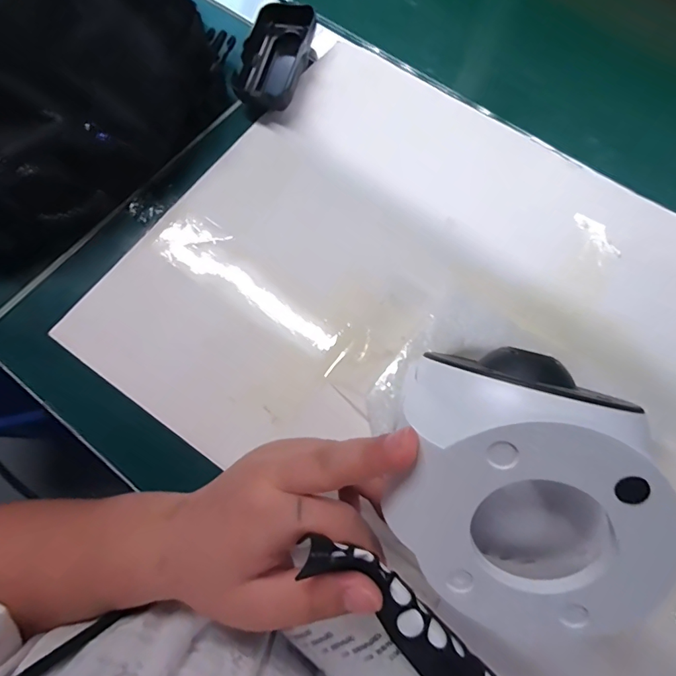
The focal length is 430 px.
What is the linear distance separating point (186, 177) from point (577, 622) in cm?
36.5

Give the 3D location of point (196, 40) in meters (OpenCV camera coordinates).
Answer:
(-0.120, -0.254, 0.356)

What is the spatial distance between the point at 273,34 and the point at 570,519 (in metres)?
0.42

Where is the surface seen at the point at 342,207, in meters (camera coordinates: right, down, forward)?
(0.004, -0.103, 0.331)

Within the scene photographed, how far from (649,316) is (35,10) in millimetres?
509

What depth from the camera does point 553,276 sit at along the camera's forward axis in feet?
1.02

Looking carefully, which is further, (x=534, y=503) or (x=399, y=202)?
(x=399, y=202)

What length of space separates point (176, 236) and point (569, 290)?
298mm

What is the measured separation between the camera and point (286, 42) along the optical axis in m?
0.37

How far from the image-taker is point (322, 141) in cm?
34.9

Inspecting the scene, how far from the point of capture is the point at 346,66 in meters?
0.37

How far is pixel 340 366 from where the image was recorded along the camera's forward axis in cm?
29.9

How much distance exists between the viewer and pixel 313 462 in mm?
185

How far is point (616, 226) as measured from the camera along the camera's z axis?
323mm

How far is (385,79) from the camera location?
36.1 cm

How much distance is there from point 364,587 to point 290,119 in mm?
341

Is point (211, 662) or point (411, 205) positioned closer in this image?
point (211, 662)

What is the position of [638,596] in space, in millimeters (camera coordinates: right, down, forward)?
(109, 93, 158)

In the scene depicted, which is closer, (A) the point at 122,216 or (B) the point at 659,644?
(B) the point at 659,644

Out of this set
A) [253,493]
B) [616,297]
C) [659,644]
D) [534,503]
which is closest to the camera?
[534,503]

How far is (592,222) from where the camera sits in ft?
1.07

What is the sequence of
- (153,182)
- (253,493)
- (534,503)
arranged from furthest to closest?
(153,182), (253,493), (534,503)

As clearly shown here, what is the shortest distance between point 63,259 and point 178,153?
122 millimetres
